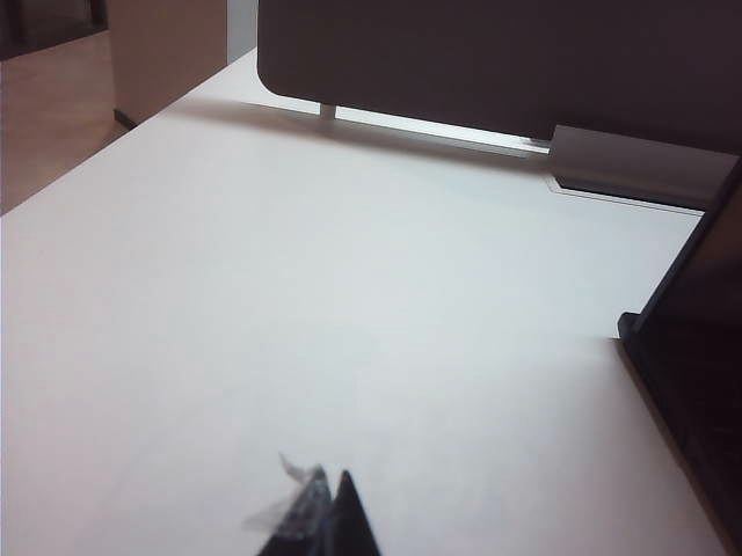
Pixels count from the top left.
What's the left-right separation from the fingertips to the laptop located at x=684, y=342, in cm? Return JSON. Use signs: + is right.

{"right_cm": 21.5}

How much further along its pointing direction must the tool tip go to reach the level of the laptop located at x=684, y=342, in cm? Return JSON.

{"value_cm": 23.4}

